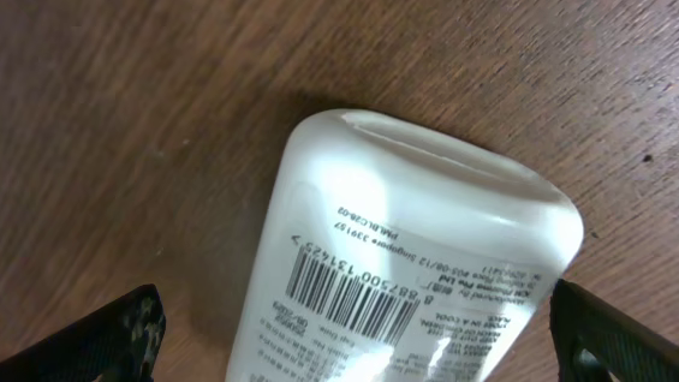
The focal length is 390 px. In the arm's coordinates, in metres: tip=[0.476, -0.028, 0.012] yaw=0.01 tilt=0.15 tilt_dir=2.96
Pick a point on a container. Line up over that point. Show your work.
Container: at (422, 237)
Where the gripper would land: (341, 307)
Gap right in the picture ≈ 0.016 m
Gap up in the picture ≈ 0.030 m
Picture right, in the arm's axes = (cos(yaw), sin(yaw)) = (cos(0.01), sin(0.01)) = (1.000, 0.010)
Picture up, in the arm's axes = (-sin(yaw), cos(yaw)) = (-0.010, 1.000)
Move = gap right × picture right + gap up × picture up = 0.016 × (1.000, 0.010) + 0.030 × (-0.010, 1.000) = (0.016, 0.030) m
Target = tip + move = (0.476, -0.028) + (0.016, 0.030) = (0.492, 0.002) m
Length of the move = √(0.016² + 0.030²) = 0.034 m
Already lined up (within 0.02 m)? 0.034 ≥ 0.02, so no
